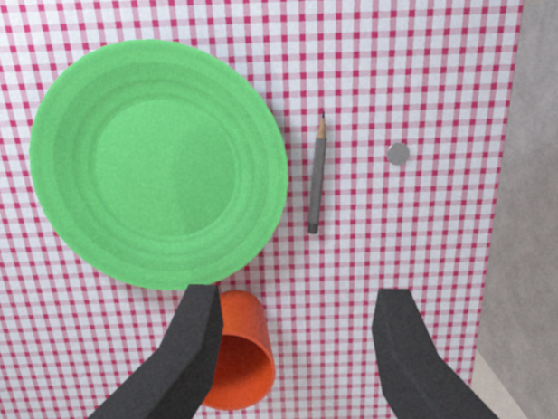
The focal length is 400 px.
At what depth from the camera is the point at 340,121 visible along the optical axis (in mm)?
367

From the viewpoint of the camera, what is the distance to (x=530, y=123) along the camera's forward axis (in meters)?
0.86

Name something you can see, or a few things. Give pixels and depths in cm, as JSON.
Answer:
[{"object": "cup", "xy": [241, 356], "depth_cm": 40.9}, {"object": "pencil", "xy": [317, 177], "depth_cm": 37.3}, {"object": "plate", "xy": [158, 164], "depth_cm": 37.4}, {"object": "coin", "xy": [398, 154], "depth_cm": 37.5}]

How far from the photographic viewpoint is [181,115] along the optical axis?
360 millimetres

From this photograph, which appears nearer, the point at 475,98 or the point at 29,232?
the point at 475,98

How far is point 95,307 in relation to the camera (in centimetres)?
42.6

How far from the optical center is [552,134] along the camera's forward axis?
79.2 centimetres

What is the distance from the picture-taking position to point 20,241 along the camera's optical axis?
0.40 meters

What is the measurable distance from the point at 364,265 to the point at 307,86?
18.8 centimetres

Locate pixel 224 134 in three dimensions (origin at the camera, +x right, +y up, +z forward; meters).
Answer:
(-0.049, 0.069, 0.365)

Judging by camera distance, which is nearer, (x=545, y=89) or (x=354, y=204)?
(x=354, y=204)

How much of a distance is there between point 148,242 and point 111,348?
0.466 feet

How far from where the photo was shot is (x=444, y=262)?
0.41 metres

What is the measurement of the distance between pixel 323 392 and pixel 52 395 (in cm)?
31.2

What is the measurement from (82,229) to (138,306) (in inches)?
4.04

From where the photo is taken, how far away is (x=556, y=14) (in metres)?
0.77

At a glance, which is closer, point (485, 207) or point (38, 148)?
point (38, 148)

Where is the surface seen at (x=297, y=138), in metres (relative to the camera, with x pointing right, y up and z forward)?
(0.017, 0.066, 0.371)
